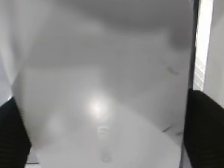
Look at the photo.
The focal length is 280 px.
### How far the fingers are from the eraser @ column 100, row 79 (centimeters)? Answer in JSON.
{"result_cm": 3.5}

